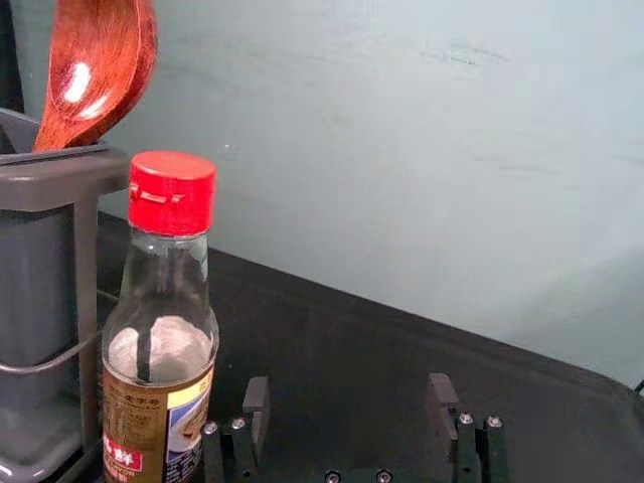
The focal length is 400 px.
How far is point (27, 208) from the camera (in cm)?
12.9
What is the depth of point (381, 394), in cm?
30.5
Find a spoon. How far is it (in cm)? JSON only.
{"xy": [104, 39], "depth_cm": 15.4}
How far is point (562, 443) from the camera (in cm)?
30.6
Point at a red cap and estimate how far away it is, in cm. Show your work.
Location: (171, 181)
Endpoints: (130, 192), (214, 194)
Size in pixels = sqrt((214 - 130)^2 + (194 - 192)^2) = 84 px
Real size: about 2.8 cm
Depth = focal length * real size / size in pixels = 400 * 2.8 / 84 = 13.3 cm
